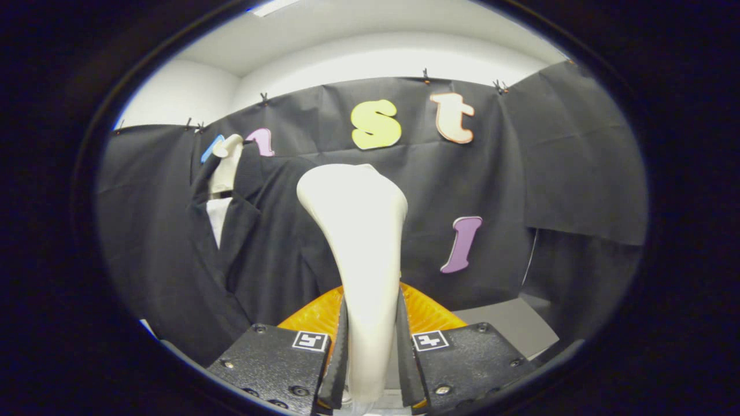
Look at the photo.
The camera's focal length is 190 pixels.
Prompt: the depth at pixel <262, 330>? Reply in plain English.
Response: From the viewpoint of this photo, pixel <262, 330> is 6.1 cm away.

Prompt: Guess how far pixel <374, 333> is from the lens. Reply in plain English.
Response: Pixel <374, 333> sits 10.0 cm from the camera.

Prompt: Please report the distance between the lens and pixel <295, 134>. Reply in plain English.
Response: The range from the camera to pixel <295, 134> is 67.0 cm.

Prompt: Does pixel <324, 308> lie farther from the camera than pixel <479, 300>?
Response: no

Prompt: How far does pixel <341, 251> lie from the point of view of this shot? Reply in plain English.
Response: From where the picture was taken, pixel <341, 251> is about 12.3 cm away.

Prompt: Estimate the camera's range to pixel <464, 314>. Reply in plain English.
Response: The camera sees pixel <464, 314> at a depth of 44.4 cm.

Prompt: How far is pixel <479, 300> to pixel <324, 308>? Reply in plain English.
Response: The vector from pixel <479, 300> to pixel <324, 308> has a length of 96.1 cm.

